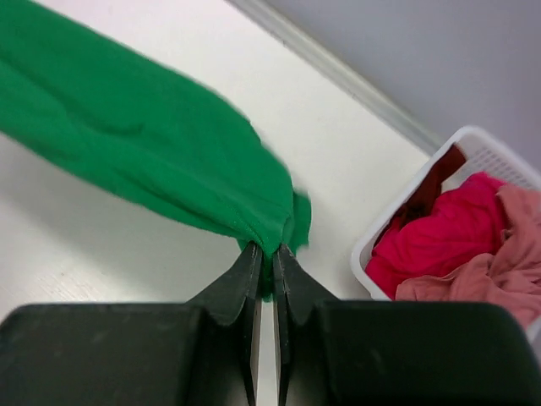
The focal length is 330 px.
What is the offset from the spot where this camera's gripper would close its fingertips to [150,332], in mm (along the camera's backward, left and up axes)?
(114, 12, 7)

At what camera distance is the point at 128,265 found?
0.52 metres

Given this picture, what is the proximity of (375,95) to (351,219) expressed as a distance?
0.902ft

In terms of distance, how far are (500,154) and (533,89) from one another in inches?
4.39

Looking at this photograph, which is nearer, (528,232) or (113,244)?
(528,232)

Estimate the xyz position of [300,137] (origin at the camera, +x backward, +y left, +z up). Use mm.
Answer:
(-627, -62, 121)

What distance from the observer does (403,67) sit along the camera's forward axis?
60.2 centimetres

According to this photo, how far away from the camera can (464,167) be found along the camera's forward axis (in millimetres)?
604

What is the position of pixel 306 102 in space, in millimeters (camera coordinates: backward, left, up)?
(-653, -76, 194)

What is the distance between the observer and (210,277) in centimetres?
53.0

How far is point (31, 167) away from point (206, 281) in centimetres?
34.9

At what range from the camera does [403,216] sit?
0.52 metres

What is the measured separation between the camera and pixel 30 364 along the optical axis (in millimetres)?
30

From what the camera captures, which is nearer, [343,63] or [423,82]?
[423,82]

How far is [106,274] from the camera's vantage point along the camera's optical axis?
1.679ft

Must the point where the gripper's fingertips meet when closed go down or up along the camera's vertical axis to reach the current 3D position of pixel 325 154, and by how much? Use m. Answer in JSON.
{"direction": "up", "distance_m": 0.109}

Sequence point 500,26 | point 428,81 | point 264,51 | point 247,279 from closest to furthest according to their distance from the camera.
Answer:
point 247,279 → point 500,26 → point 428,81 → point 264,51

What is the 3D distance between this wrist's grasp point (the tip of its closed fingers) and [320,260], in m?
0.43

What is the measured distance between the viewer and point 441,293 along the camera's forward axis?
1.630ft

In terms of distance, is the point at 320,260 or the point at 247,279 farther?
the point at 320,260

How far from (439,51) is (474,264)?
0.34 meters

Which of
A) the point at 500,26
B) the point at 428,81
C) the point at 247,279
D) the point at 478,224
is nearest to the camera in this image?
the point at 247,279

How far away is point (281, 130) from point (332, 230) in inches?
8.19

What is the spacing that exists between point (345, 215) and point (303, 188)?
8.7 centimetres

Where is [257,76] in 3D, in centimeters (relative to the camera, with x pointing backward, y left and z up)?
(-65.8, 2.0, 24.7)

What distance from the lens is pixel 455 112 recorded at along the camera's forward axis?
59.8 cm

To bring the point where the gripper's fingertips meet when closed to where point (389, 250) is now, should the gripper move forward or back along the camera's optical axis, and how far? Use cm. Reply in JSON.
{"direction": "forward", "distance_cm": 36.8}
